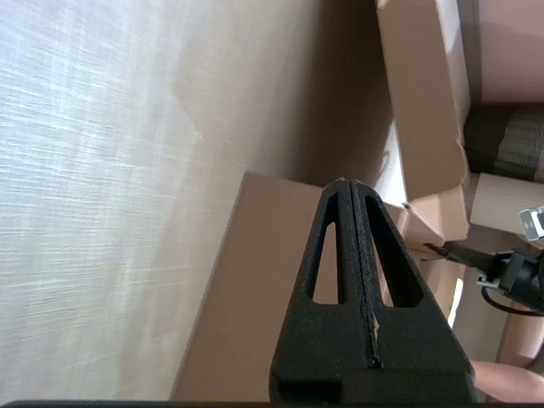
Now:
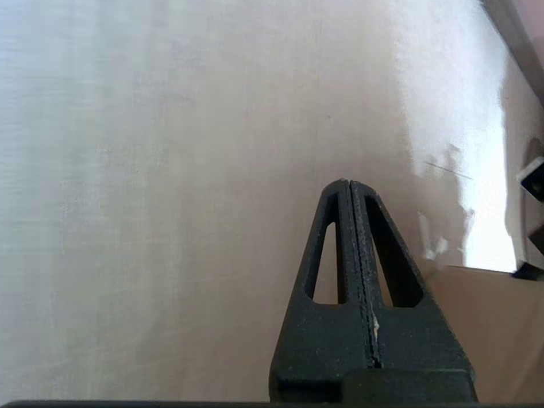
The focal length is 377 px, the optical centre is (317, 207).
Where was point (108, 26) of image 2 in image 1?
out of view
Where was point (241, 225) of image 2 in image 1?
[230, 72]
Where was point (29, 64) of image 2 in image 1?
out of view
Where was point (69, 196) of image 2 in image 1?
out of view
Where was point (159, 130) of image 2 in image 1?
out of view
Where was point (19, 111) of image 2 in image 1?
out of view
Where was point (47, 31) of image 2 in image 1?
out of view
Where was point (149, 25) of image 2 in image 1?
out of view
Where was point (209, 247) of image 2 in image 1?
[200, 79]
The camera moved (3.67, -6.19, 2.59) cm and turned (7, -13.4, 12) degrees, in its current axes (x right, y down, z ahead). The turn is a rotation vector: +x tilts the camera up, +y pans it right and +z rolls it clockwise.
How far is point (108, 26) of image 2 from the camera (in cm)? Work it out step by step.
In image 1: out of view, so can't triangulate
Estimated depth ≈ 18.5 cm
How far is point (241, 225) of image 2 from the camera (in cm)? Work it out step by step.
In image 1: (230, 72)
Lens distortion: small
With the camera's turn undone = (230, 72) rotated by (-7, 13.4, -12) degrees = (301, 136)
Shift in y = 136 − 225 = -89 px
Pixels from centre = 136 − 207 = -71 px
Depth = (focal length × move down − pixels from centre × move ahead) / shift = (377 × (-6.19) − (-71) × 2.59) / (-89) = (-2333.63 − (-183.89)) / (-89) = -2149.74 / (-89) = 24.2 cm
